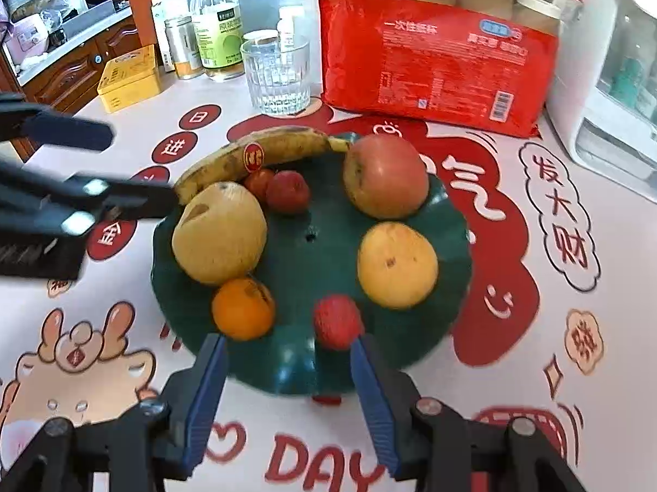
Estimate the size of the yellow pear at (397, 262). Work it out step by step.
Physical size: about 5.4 cm
Edge pixels: (397, 222), (397, 309)
Size in pixels = 309 - 222 = 87 px
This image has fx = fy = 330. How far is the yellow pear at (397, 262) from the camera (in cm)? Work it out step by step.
Depth = focal length * physical size / size in pixels = 330 * 5.4 / 87 = 20.5 cm
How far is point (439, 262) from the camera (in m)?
0.222
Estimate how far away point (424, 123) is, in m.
0.359
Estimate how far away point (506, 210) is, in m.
0.270
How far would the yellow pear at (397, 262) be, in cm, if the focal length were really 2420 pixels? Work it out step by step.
Depth = focal length * physical size / size in pixels = 2420 * 5.4 / 87 = 150.2 cm
